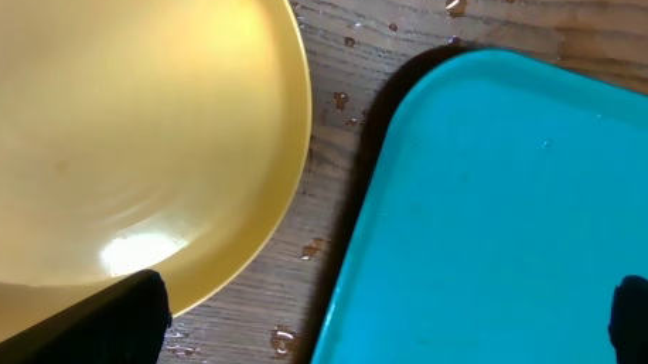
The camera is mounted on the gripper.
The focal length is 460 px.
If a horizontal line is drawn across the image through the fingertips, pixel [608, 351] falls below it.
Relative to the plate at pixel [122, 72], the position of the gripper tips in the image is lower.
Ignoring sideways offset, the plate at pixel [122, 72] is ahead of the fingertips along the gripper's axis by 9.5 cm.
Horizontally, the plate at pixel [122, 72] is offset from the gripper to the left.
